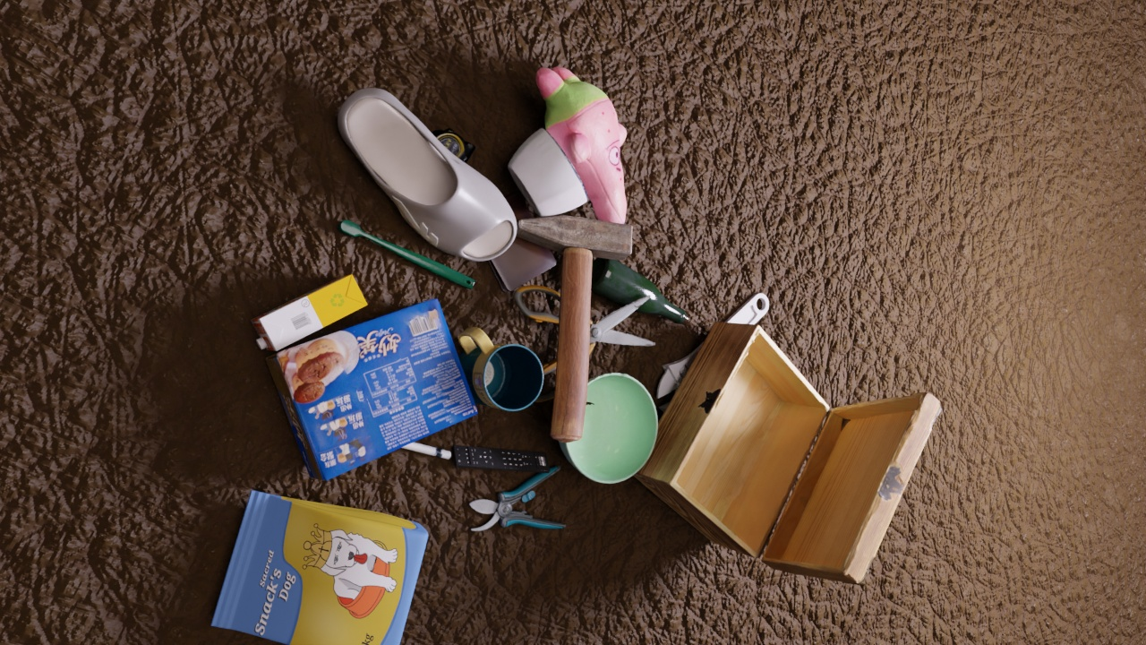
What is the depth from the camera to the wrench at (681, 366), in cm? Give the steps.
Edges: (656, 393), (766, 295)
Actual size across the line of sight ≈ 23.2 cm
Apparent size = √((766 - 656)² + (393 - 295)²) = 147 px
Focal length ≈ 820 px
Depth = focal length × actual size / apparent size = 820 × 23.2 / 147 = 129.4 cm
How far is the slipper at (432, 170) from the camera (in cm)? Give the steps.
Edges: (341, 105), (506, 251)
Actual size across the line of sight ≈ 26.9 cm
Apparent size = √((506 - 341)² + (251 - 105)²) = 220 px
Depth = focal length × actual size / apparent size = 820 × 26.9 / 220 = 100.3 cm
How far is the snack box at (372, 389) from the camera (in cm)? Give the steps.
Edges: (288, 420), (458, 357)
Actual size across the line of sight ≈ 21.6 cm
Apparent size = √((458 - 288)² + (420 - 357)²) = 181 px
Depth = focal length × actual size / apparent size = 820 × 21.6 / 181 = 97.9 cm
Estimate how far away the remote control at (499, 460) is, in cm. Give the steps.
Edges: (452, 455), (547, 463)
Actual size across the line of sight ≈ 12.8 cm
Apparent size = √((547 - 452)² + (463 - 455)²) = 95 px
Depth = focal length × actual size / apparent size = 820 × 12.8 / 95 = 110.5 cm
